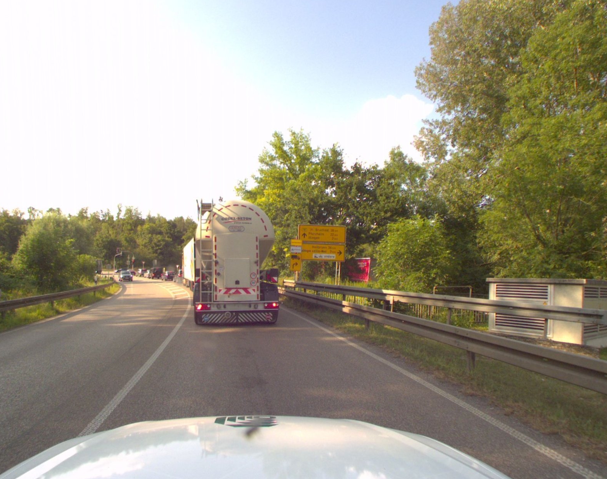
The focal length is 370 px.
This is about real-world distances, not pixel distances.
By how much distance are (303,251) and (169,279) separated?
1500 inches

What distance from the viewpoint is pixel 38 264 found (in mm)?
18878

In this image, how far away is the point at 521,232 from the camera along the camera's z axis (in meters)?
14.8

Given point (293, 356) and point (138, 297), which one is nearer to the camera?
point (293, 356)

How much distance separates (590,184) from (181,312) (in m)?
14.0

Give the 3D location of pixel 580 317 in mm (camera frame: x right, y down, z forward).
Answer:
(5715, 1691, 8924)

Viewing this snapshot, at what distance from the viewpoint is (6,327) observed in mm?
9398

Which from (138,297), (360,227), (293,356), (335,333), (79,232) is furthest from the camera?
(79,232)

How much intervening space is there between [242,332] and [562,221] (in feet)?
35.6

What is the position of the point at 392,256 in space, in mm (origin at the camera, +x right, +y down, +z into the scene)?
(4424, 939, 20613)

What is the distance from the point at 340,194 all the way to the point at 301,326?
818 inches

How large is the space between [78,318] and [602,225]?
16150mm

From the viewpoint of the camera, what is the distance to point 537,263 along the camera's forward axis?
1325 centimetres

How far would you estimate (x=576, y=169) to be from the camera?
12778 mm

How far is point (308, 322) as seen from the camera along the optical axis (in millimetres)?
11648

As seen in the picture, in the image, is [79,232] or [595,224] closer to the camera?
[595,224]

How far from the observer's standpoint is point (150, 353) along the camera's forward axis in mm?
6523

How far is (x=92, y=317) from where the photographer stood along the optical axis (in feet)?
39.7

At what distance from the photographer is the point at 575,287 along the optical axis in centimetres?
1037

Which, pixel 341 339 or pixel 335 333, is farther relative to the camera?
pixel 335 333

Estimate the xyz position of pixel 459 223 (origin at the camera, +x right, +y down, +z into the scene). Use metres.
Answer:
(13.09, -1.17, 35.52)

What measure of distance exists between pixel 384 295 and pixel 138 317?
27.0 ft

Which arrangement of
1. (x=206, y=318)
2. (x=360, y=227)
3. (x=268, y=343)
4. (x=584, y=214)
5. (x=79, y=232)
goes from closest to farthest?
(x=268, y=343) < (x=206, y=318) < (x=584, y=214) < (x=360, y=227) < (x=79, y=232)
